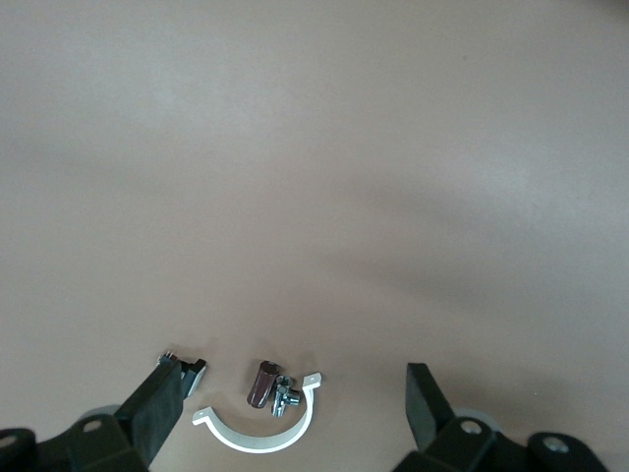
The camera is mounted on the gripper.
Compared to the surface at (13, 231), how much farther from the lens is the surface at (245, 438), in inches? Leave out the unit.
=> 3
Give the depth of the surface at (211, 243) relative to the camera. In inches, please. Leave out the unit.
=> 20
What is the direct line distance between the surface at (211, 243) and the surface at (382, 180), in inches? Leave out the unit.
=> 9
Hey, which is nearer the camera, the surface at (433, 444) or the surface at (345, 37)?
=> surface at (433, 444)
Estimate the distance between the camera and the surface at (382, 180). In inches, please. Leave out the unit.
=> 19
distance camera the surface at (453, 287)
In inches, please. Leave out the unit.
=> 21
